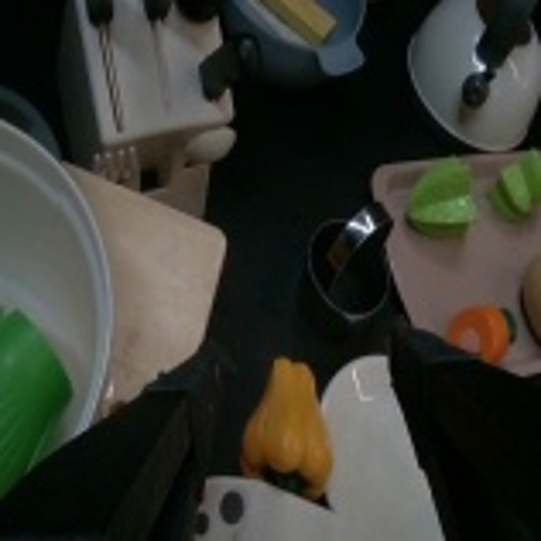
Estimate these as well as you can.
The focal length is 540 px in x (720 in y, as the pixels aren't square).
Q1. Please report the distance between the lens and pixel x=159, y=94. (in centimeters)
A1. 33.5 cm

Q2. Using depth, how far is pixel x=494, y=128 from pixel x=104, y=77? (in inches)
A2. 14.5 in

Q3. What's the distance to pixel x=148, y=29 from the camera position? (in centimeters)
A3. 34.5 cm

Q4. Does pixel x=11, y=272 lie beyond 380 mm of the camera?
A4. No

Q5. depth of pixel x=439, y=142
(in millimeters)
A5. 523 mm

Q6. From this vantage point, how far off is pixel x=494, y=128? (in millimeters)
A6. 513 mm

